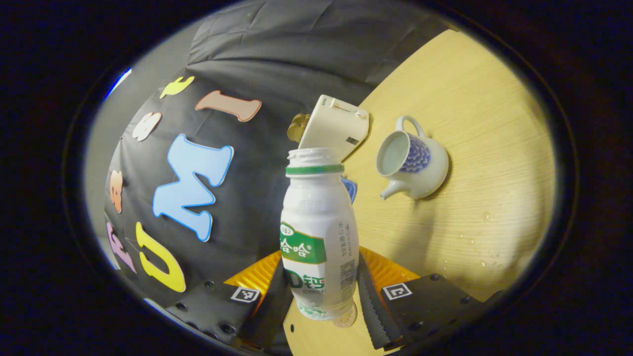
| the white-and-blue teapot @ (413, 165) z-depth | 6 inches |
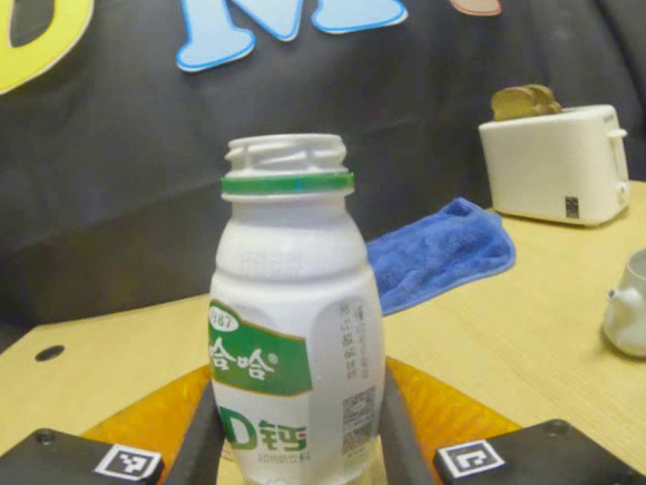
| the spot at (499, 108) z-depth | 19 inches |
